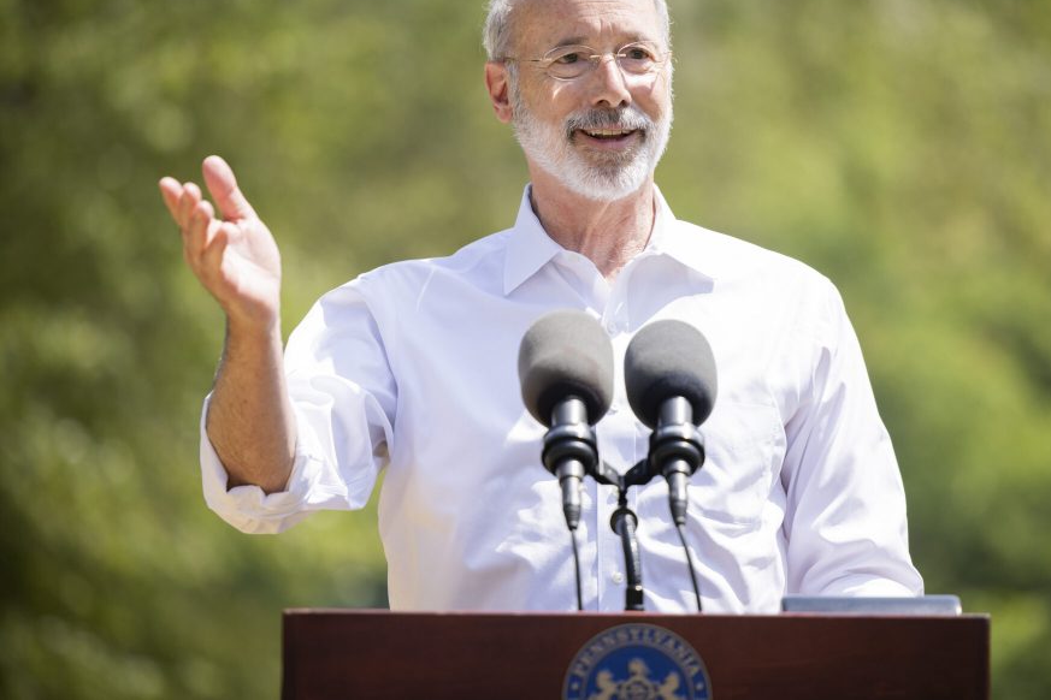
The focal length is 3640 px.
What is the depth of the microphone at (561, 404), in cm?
551.2
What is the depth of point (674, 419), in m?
5.559
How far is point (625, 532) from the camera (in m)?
5.551
